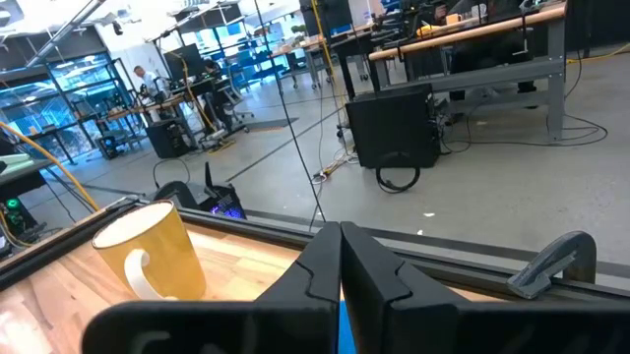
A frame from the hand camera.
**Which way, left or right, should the dark bracket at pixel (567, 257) be dragged across the image to reach the mug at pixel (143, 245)?**
Left

**The gripper should steer clear of the mug. Does that mean moving down or up in the image?**
Up

